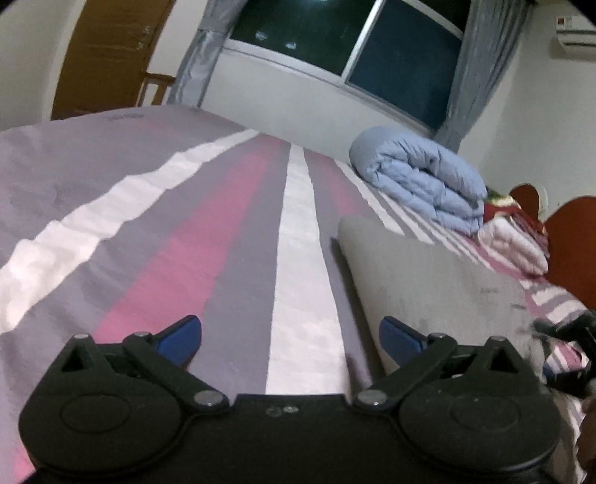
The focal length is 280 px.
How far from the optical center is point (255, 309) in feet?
0.610

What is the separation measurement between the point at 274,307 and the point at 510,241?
114.1cm

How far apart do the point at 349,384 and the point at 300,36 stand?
74.43 inches

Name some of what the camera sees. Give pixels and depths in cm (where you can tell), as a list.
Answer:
- window (354, 34)
- folded duvet (421, 175): 87.3 cm
- bed (186, 231): 24.0 cm

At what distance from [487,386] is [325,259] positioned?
0.797 feet

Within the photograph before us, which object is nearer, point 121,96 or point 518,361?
point 518,361

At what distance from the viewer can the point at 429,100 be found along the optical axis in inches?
61.76

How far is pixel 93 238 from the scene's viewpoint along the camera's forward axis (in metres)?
0.176

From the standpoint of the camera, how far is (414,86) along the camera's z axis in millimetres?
1522

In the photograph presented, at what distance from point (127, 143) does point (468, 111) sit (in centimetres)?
197.9

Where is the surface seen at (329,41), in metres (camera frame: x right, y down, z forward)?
(0.227, -1.356, 1.378)

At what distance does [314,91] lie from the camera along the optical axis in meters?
1.500

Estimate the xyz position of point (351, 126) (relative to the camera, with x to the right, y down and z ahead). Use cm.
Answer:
(36.5, -80.8, 160.6)

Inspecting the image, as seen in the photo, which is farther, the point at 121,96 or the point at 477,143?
the point at 477,143

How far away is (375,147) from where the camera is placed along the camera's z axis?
0.869 meters

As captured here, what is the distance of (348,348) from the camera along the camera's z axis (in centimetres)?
18.5

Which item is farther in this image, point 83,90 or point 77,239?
point 83,90

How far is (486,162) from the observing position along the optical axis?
1.657m
